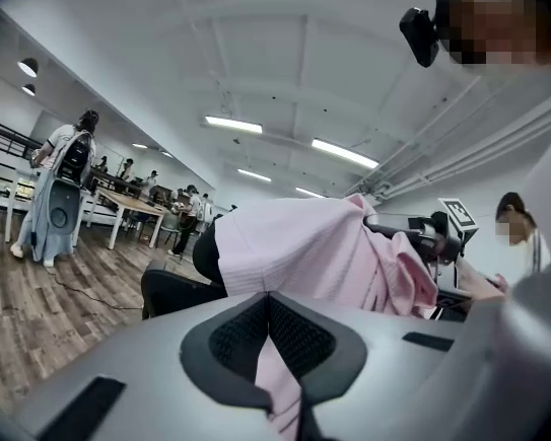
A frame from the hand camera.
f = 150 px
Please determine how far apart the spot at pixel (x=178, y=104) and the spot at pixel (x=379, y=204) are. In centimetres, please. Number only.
595.5
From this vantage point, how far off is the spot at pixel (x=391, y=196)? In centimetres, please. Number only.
300.7
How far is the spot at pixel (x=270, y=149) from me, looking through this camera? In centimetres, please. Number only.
426.1
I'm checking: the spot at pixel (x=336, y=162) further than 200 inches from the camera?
No.
